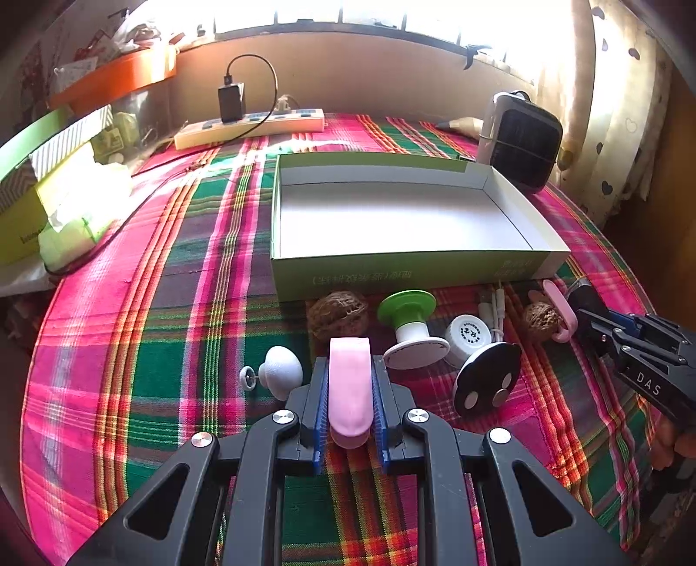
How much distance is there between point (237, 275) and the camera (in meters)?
0.172

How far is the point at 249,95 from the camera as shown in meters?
0.440

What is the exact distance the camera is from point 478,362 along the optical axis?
0.371ft

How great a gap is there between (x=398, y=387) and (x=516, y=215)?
24.5cm

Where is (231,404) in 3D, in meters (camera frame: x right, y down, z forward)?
(-0.060, 0.056, 0.121)

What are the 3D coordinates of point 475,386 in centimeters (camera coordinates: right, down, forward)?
(6.3, 4.4, 11.6)

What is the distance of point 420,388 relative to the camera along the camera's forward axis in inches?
5.29

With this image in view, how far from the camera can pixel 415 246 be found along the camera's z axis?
20.3 centimetres

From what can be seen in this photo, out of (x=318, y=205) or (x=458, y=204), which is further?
(x=458, y=204)

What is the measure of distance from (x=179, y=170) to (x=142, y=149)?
0.226 meters

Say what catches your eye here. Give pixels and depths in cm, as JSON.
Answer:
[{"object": "green-topped spool", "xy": [409, 322], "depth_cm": 13.2}, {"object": "power strip", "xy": [252, 126], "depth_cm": 34.2}, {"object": "white round cap", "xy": [470, 338], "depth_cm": 13.4}, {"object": "black disc", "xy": [487, 385], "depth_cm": 11.8}, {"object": "open green-and-white box", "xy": [409, 266], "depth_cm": 15.3}, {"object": "white knob", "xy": [281, 372], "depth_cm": 11.2}]

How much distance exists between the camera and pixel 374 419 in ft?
0.292

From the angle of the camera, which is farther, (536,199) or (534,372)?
(536,199)

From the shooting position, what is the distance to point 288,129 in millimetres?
357

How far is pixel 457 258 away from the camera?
15.5cm

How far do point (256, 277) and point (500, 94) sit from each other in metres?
0.362

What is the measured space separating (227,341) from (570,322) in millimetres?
230

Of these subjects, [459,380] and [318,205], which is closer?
[459,380]
